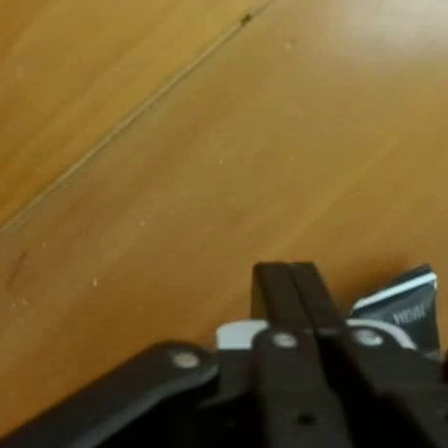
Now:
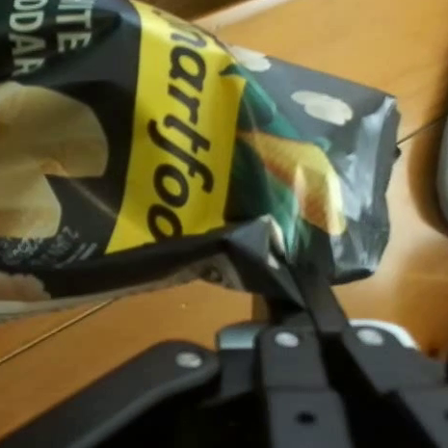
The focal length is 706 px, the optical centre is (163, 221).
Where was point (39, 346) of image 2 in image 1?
[140, 120]
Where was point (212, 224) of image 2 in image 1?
out of view
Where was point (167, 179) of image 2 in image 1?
out of view
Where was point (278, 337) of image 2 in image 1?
on the gripper
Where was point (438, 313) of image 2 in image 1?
out of view
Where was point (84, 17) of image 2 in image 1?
out of view
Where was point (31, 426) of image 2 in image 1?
on the gripper
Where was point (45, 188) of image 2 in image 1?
out of view
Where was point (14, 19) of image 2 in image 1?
out of view
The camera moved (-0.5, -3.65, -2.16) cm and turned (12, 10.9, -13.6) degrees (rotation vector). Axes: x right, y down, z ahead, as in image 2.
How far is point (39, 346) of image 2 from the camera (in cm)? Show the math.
Same point in image 1: (140, 120)
Lens distortion: small
Corrected for the turn = (140, 120) rotated by (-12, -10.9, 13.6) degrees = (12, 248)
Parallax in y = 248 - 346 = -98 px
Pixels from centre = 248 - 221 = 27 px
Depth = (focal length * move down - pixels from centre * move ahead) / parallax = (706 * (-3.65) - 27 * (-2.16)) / (-98) = (-2576.9 - (-58.32)) / (-98) = -2518.58 / (-98) = 25.7 cm
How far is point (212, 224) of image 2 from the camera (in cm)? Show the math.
Same point in image 1: out of view, so can't triangulate
Depth: about 14.5 cm
